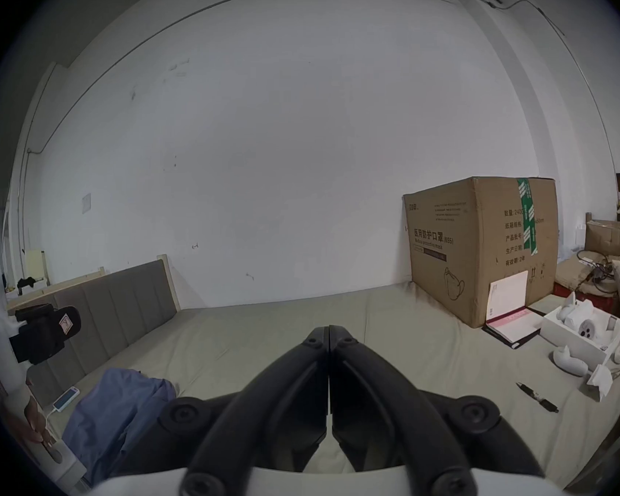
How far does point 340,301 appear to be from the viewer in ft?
3.340

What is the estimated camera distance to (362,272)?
1135 mm

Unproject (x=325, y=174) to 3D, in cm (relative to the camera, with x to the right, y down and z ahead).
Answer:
(8.3, -39.6, 107.8)

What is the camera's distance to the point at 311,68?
38.80 inches

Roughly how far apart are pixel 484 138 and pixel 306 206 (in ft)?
4.353

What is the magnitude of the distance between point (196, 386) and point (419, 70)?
1.975m

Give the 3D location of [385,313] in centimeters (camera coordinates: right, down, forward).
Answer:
(31.0, 27.4, 80.1)

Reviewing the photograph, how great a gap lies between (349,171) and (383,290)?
0.671 meters

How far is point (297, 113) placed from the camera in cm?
103.7

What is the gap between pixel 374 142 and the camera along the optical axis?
103.4cm

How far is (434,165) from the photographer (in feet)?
3.338

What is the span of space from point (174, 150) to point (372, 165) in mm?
1266

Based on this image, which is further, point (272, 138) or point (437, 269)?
point (272, 138)

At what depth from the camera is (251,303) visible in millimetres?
1201

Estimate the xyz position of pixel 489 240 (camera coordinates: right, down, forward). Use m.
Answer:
(0.550, -0.021, 0.479)

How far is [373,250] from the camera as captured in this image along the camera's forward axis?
1.117 metres

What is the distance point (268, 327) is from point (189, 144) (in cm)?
119.1

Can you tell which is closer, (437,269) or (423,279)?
(437,269)

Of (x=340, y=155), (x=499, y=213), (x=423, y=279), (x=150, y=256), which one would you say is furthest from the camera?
(x=150, y=256)

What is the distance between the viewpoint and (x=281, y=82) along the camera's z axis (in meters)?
1.011

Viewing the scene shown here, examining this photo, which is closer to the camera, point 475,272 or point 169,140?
point 475,272

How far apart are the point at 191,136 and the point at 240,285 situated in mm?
1006

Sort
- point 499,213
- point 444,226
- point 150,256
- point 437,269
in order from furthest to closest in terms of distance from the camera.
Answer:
1. point 150,256
2. point 437,269
3. point 444,226
4. point 499,213
